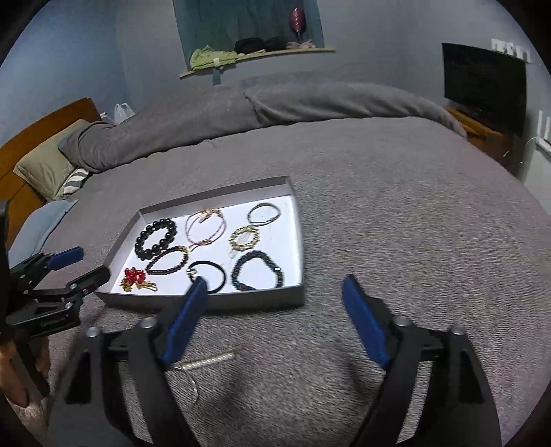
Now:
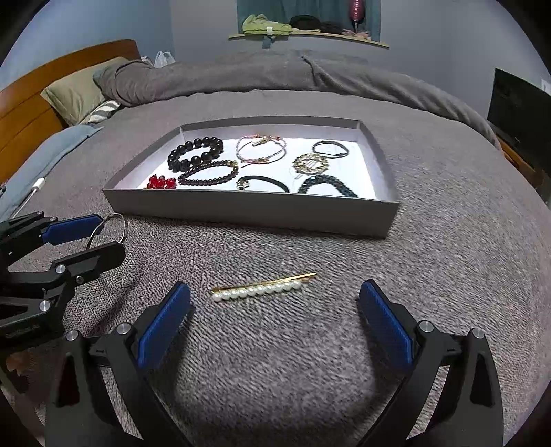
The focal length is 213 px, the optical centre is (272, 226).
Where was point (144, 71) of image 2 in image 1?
[105, 132]
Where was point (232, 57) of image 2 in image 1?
[183, 102]
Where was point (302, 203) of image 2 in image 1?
[225, 298]
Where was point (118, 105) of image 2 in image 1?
[86, 173]
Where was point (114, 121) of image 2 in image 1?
[85, 192]
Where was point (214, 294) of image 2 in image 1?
[182, 366]
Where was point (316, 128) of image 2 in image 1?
[251, 192]
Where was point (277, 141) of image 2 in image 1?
[219, 213]
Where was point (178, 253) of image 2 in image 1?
hidden
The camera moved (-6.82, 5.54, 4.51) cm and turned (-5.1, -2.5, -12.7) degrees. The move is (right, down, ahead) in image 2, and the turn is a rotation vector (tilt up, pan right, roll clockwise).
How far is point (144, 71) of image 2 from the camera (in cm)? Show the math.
In image 1: (105, 132)
Lens distortion: too large to triangulate
Depth by eye: about 77.4 cm
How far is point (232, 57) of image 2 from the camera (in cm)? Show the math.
In image 1: (183, 102)
Lens distortion: too large to triangulate
Depth by eye: about 89.9 cm
